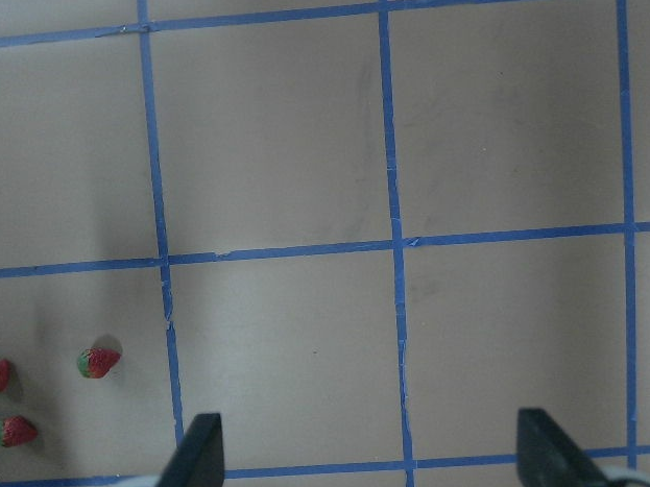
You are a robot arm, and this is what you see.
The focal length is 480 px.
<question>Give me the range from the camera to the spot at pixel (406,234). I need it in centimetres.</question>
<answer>approx. 49.8 centimetres</answer>
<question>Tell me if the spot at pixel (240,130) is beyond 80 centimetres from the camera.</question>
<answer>no</answer>
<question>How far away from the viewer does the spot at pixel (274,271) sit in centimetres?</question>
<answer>approx. 50.5 centimetres</answer>
